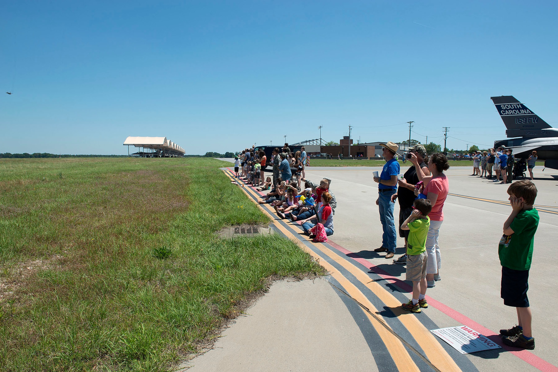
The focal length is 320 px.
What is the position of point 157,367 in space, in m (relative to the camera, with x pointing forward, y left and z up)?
(2.52, 0.95, -1.43)

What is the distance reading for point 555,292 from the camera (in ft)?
13.1

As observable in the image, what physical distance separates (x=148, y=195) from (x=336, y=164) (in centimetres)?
3175

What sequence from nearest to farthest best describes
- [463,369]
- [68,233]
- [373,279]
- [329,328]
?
[463,369], [329,328], [373,279], [68,233]

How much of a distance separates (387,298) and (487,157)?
22.0 metres

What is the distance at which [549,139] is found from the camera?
23.2m

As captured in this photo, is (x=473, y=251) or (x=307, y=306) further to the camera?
(x=473, y=251)

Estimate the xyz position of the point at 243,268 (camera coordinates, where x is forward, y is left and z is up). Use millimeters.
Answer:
(4512, 505, -1163)

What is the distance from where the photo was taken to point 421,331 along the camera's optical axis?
10.2 feet

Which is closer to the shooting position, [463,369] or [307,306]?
[463,369]

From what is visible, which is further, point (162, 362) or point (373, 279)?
point (373, 279)

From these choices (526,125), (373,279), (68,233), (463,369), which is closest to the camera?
(463,369)

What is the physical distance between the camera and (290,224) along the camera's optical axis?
26.4ft

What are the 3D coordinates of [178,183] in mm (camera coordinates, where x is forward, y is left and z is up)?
(16953, 5295, 118)

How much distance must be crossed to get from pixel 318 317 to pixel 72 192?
516 inches

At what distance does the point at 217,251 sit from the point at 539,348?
4.21 metres

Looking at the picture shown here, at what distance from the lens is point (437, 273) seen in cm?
437

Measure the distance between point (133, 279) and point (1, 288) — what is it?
67.3 inches

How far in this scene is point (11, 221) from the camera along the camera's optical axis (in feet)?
24.8

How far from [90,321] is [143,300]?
0.54 metres

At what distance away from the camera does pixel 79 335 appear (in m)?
2.96

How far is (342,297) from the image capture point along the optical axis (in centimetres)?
379

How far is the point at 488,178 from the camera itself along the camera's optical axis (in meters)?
20.9
